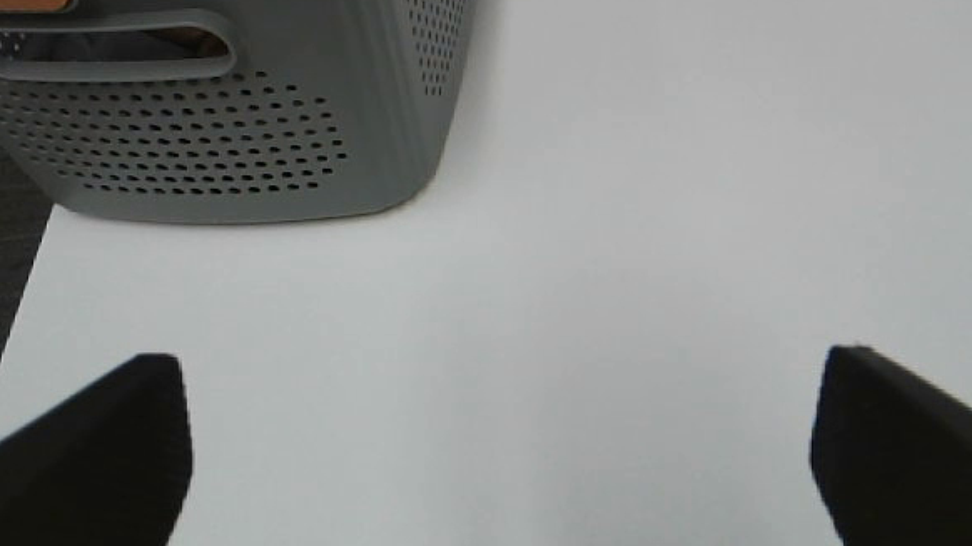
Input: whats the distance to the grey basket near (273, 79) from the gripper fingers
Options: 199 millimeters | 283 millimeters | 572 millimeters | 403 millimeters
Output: 283 millimeters
